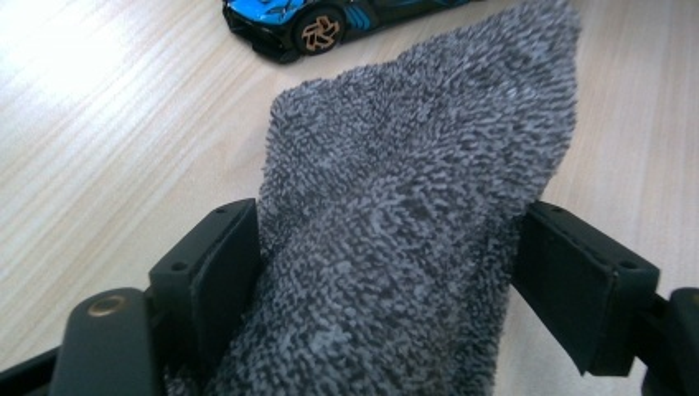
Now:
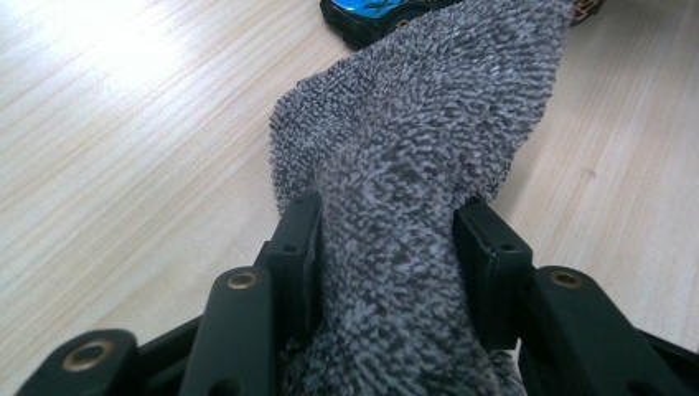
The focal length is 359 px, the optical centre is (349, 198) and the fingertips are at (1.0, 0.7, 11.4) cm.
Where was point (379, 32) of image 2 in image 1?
[289, 39]
